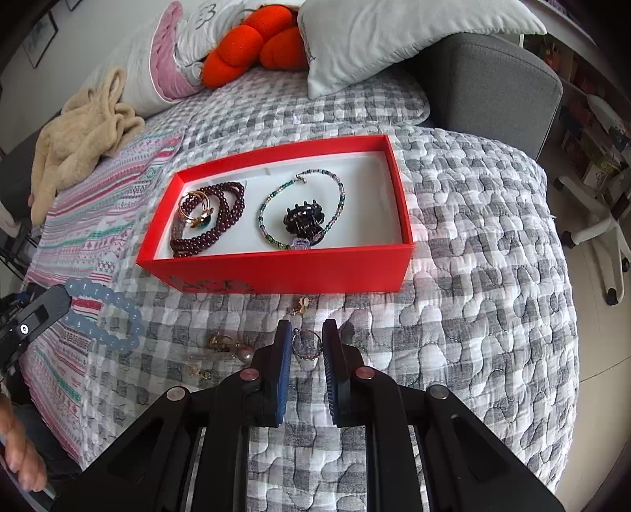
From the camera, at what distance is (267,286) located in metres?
0.159

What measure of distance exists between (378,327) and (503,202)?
0.166 metres

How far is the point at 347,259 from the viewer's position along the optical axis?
117 millimetres

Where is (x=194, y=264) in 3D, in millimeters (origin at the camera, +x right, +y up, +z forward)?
(-70, 1, 138)

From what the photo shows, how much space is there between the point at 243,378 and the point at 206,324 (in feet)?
0.373

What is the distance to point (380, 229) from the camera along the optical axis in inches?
5.12

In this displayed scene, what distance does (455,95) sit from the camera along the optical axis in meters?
0.207

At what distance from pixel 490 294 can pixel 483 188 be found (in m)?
0.107

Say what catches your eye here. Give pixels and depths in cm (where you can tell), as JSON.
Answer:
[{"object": "bed", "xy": [473, 276], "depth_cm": 14.5}, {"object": "small hoop ring", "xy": [305, 345]}, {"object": "pale blue bead bracelet", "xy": [103, 315]}, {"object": "red box", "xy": [292, 272], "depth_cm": 13.6}]

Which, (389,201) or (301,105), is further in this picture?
(301,105)

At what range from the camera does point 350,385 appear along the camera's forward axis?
0.075 metres

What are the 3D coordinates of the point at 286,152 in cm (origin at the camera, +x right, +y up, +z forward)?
(-1.7, 8.5, 16.5)

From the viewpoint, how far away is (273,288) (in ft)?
0.532

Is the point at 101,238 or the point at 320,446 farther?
the point at 101,238

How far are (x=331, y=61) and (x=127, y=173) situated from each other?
511 mm

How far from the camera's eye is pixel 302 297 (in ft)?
0.530

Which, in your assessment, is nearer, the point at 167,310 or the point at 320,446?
the point at 320,446

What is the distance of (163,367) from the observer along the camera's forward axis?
0.159m
